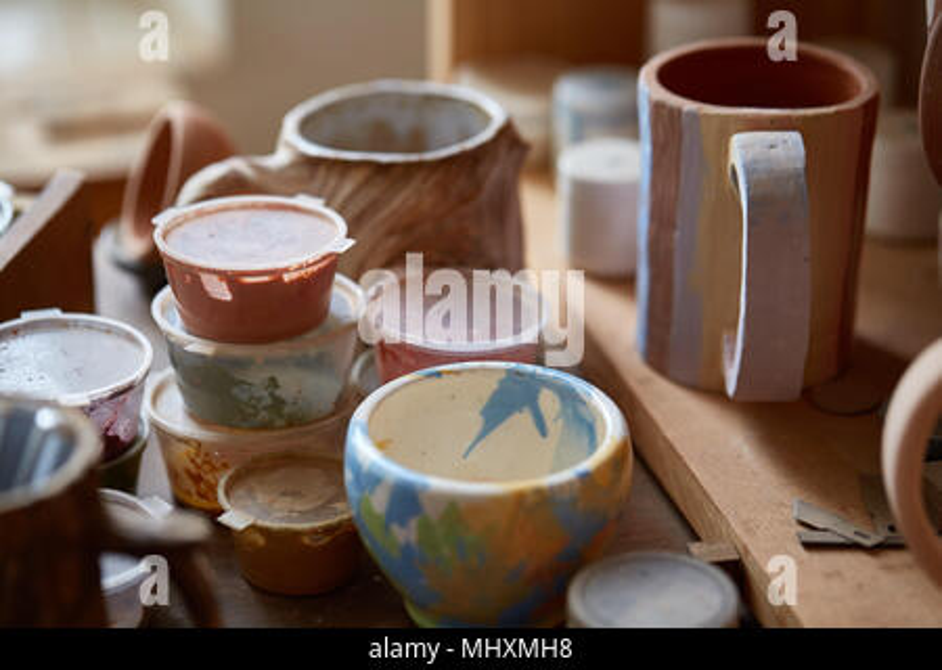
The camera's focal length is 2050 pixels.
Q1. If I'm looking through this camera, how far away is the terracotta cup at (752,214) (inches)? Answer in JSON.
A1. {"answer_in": 28.4}

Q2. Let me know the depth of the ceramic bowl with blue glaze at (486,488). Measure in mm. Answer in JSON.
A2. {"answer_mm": 654}

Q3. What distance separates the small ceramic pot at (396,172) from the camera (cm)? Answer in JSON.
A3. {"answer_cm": 80.9}

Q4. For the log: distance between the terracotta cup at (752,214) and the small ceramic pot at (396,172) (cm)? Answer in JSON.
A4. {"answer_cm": 15.7}

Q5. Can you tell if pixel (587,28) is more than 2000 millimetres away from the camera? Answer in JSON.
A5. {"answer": false}

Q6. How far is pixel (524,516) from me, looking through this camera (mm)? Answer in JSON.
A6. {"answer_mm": 656}

